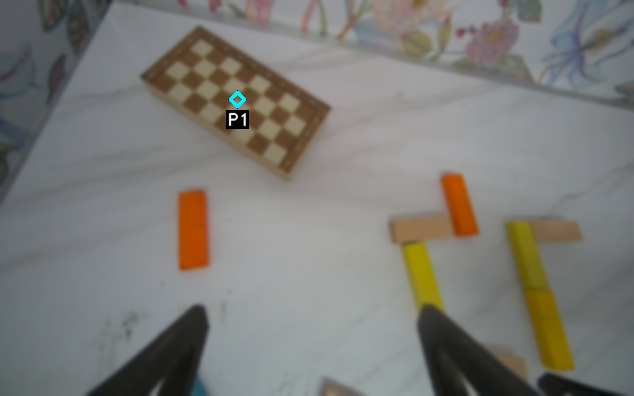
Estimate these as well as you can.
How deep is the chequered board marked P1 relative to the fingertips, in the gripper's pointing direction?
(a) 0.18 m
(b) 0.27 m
(b) 0.27 m
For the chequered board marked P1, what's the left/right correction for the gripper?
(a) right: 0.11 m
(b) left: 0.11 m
(b) left: 0.11 m
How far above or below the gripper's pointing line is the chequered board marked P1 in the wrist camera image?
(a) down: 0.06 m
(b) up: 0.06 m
(b) up: 0.06 m
